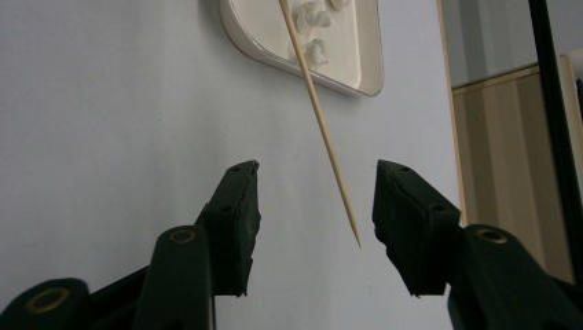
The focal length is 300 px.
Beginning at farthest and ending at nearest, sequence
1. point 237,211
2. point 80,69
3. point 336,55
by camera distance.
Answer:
1. point 336,55
2. point 80,69
3. point 237,211

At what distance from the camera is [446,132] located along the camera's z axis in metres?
0.392

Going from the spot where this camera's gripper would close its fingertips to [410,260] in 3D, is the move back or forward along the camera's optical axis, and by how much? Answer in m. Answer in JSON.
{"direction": "back", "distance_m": 0.035}

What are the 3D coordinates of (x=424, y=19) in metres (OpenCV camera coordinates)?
(0.176, -0.191, 0.389)

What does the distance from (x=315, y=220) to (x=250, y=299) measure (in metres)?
0.064

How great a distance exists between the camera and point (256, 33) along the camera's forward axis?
17.4 centimetres

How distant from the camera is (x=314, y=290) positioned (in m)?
0.181

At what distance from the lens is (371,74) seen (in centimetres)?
24.5

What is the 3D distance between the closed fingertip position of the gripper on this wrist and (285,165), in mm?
68

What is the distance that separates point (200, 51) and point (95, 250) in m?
0.100

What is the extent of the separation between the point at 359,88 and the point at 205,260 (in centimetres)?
21.1

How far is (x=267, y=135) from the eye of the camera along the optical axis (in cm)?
17.2

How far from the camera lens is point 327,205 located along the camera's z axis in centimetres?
20.1

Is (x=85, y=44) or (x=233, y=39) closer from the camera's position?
(x=85, y=44)

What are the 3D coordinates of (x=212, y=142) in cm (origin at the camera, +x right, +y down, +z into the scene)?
(-3.8, -1.1, 14.6)

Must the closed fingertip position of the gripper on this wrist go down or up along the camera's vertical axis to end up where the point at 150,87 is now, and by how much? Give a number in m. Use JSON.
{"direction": "up", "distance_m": 0.042}

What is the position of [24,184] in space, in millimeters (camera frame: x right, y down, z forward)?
(-86, 6, 95)

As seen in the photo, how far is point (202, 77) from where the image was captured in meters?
0.147

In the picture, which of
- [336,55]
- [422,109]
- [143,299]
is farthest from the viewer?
[422,109]

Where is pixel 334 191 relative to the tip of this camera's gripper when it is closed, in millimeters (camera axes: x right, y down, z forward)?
(22, 10, 96)

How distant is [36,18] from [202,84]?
6.4cm

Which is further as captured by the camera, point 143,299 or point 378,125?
point 378,125

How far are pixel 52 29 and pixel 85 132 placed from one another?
1.50 inches

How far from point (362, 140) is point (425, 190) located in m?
0.168

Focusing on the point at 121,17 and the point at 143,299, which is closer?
the point at 143,299

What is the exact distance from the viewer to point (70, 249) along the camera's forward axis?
10.1cm

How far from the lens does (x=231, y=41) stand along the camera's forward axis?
0.162 m
